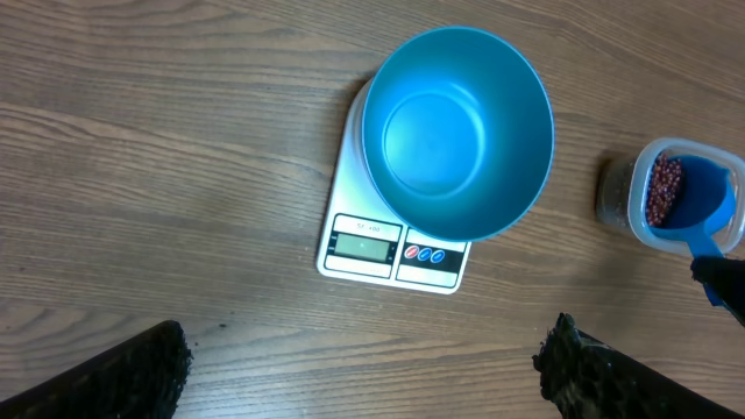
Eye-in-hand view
**Question:** Could you work out how far sideways the hand needs to shift to line up with the deep blue bowl located at 459,118 (inches)? Tell me briefly.
**Answer:** 3.3 inches right, approximately.

**Question:** Relative to my fingertips, how far to the side is the small blue scoop located at 700,217 (inches)? Tell me briefly.
**Answer:** 13.3 inches right, roughly.

**Question:** The deep blue bowl located at 459,118 — how far ahead of the fingertips along the approach axis (inches)? Tell me briefly.
**Answer:** 11.8 inches along the approach axis.

**Question:** Along the approach direction, how far must the gripper still advance to reach the small blue scoop located at 700,217 (inches)? Tell me briefly.
**Answer:** Something like 10.8 inches.

